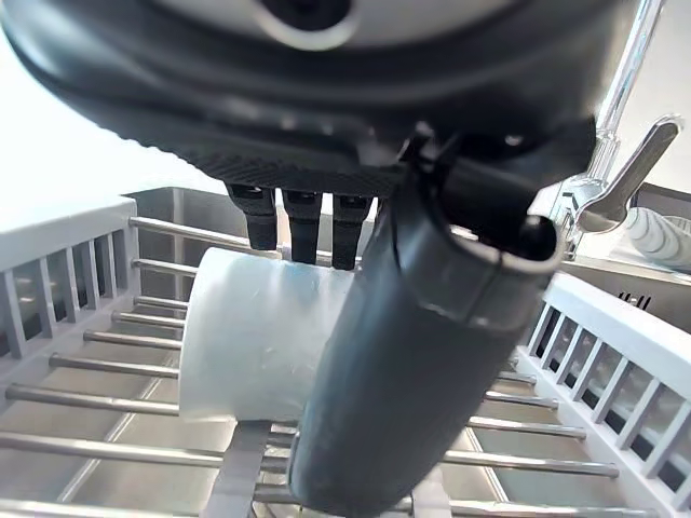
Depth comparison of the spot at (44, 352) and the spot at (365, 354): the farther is the spot at (44, 352).
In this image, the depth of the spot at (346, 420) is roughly seven centimetres.
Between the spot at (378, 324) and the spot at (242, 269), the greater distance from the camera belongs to the spot at (242, 269).
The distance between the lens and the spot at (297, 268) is eleven centimetres.
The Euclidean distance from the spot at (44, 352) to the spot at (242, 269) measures fifteen centimetres.
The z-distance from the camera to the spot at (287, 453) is eleven centimetres.
